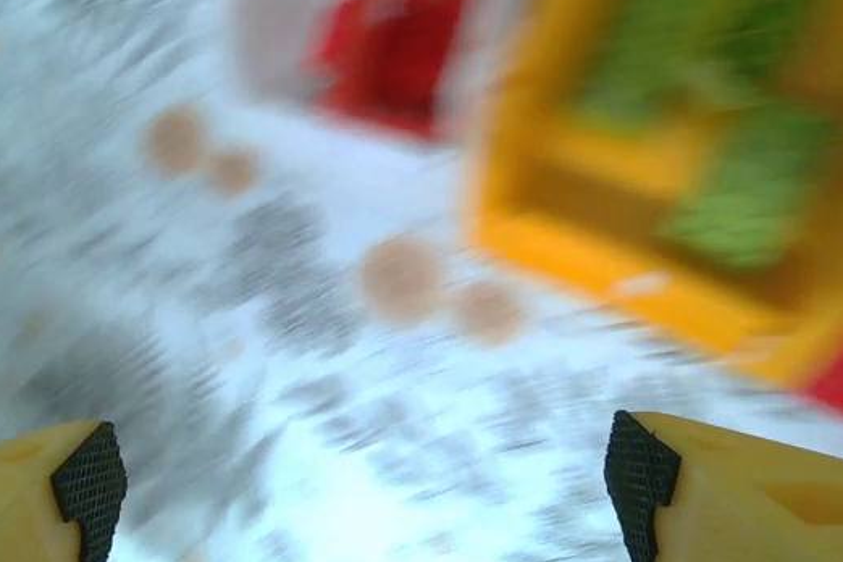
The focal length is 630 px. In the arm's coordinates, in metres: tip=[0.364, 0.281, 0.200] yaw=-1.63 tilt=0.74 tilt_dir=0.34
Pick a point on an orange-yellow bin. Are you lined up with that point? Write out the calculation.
Orange-yellow bin: at (572, 199)
Going straight down, the gripper lands at: (509, 384)
Error right in the image ≈ 0.032 m
Error up in the image ≈ 0.075 m
Image right, in the arm's axes = (cos(yaw), sin(yaw)) = (cos(-1.63), sin(-1.63)) = (-0.059, -0.998)
Image up, in the arm's axes = (-sin(yaw), cos(yaw)) = (0.998, -0.059)
Move = error right × image right + error up × image up = 0.032 × (-0.059, -0.998) + 0.075 × (0.998, -0.059) = (0.073, -0.036) m
New position = tip + move = (0.364, 0.281) + (0.073, -0.036) = (0.437, 0.245) m
Distance to move = √(0.073² + (-0.036)²) = 0.081 m
Lined up (within 0.02 m)? 0.081 ≥ 0.02, so no
